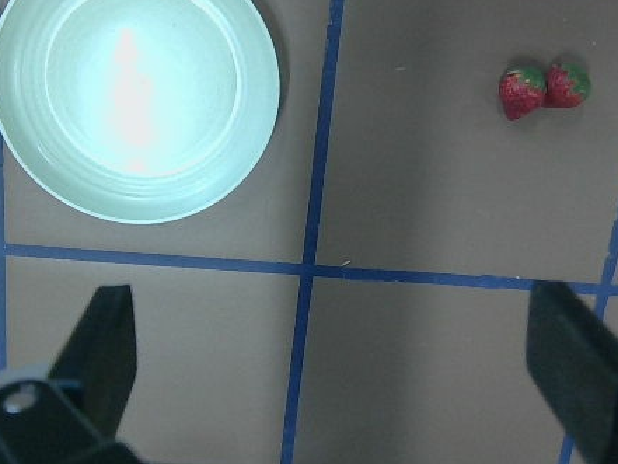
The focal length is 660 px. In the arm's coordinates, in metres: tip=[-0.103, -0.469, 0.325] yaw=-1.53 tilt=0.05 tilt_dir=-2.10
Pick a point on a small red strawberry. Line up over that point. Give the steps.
Small red strawberry: at (522, 84)
Where the gripper would land: (290, 88)
Gap right in the image ≈ 0.160 m
Gap up in the image ≈ 0.002 m
Image right, in the arm's axes = (cos(yaw), sin(yaw)) = (cos(-1.53), sin(-1.53)) = (0.041, -0.999)
Image up, in the arm's axes = (-sin(yaw), cos(yaw)) = (0.999, 0.041)
Move = gap right * image right + gap up * image up = 0.160 * (0.041, -0.999) + 0.002 * (0.999, 0.041) = (0.009, -0.160) m
Target = tip + move = (-0.103, -0.469) + (0.009, -0.160) = (-0.094, -0.629) m
Length of the move = sqrt(0.009^2 + (-0.160)^2) = 0.160 m
Lined up before the move (within 0.02 m)? 0.160 >= 0.02, so no
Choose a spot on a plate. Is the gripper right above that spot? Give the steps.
Plate: at (133, 63)
Where the gripper would land: (290, 88)
Gap right in the image ≈ -0.110 m
Gap up in the image ≈ 0.021 m
Image right, in the arm's axes = (cos(yaw), sin(yaw)) = (cos(-1.53), sin(-1.53)) = (0.041, -0.999)
Image up, in the arm's axes = (-sin(yaw), cos(yaw)) = (0.999, 0.041)
Move = gap right * image right + gap up * image up = -0.110 * (0.041, -0.999) + 0.021 * (0.999, 0.041) = (0.016, 0.111) m
Target = tip + move = (-0.103, -0.469) + (0.016, 0.111) = (-0.087, -0.358) m
Length of the move = sqrt(0.016^2 + 0.111^2) = 0.112 m
Lined up (within 0.02 m)? 0.112 >= 0.02, so no
